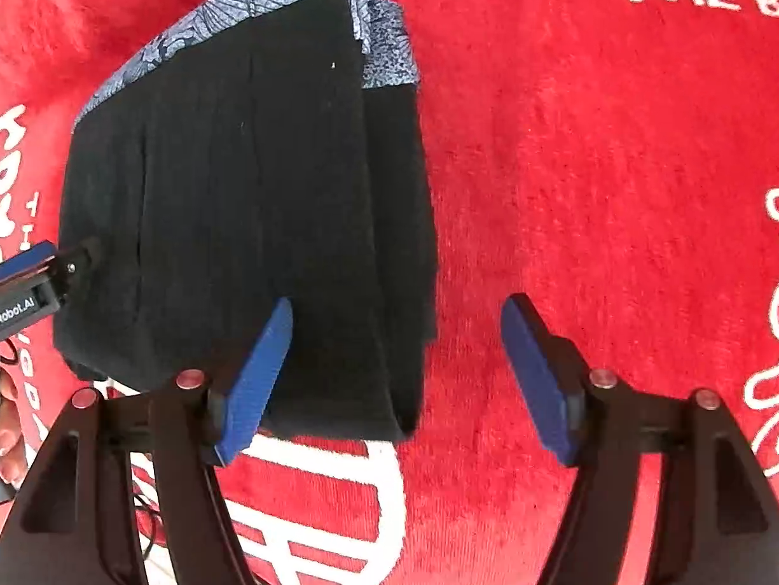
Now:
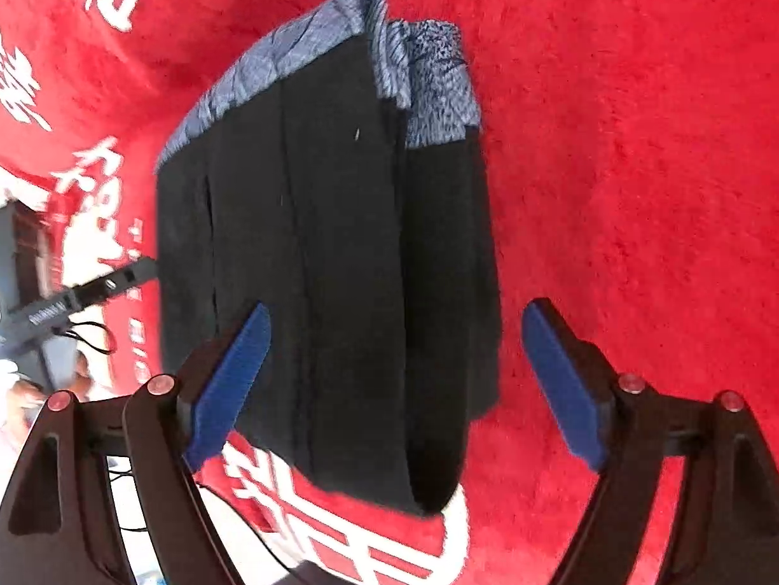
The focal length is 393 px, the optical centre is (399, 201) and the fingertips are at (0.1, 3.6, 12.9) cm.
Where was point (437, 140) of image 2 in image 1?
[390, 82]
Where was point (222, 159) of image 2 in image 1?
[167, 102]
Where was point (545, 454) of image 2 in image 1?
[487, 396]
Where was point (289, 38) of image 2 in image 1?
out of view
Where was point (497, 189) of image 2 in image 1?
[429, 147]
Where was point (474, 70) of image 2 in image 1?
[410, 48]
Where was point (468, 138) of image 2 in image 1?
[412, 91]
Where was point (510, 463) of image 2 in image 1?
[449, 413]
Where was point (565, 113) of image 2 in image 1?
[494, 87]
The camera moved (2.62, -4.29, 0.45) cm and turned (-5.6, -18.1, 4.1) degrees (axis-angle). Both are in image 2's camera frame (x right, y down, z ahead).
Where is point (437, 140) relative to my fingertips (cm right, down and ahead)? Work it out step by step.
In image 1: (390, 82)
Lens distortion: small
With the camera's turn undone = (390, 82) rotated by (5.6, 18.1, -4.1) degrees = (509, 29)
Shift in y = 29 - 140 = -111 px
Pixels from centre = 29 - 201 = -172 px
Depth = (focal length × move down - pixels from centre × move ahead) / shift = (393 × (-4.29) - (-172) × 0.45) / (-111) = (-1685.97 - (-77.4)) / (-111) = -1608.57 / (-111) = 14.5 cm
Right of the camera = (x - centre x) × depth / focal length = (437 - 399) × 14.5 / 393 = 1.4 cm
Down from the camera = (y - centre y) × depth / focal length = (140 - 201) × 14.5 / 393 = -2.3 cm
From the fingertips = (right, down, depth) - fingertips = (1.4, -2.3, 14.5) - (0.1, 3.6, 12.9) = (1.3, -5.9, 1.6) cm
Is that point where the fingertips would close? no
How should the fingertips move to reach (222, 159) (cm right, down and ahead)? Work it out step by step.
In image 1: (167, 102)
Lens distortion: too large to triangulate
Estimated depth ≈ 17.8 cm
Right of the camera ≈ -8.7 cm
Down from the camera ≈ -2.1 cm
From the fingertips = (right, down, depth) - fingertips = (-8.7, -2.1, 17.8) - (0.1, 3.6, 12.9) = (-8.8, -5.7, 4.9) cm
Is that point where the fingertips would close? no
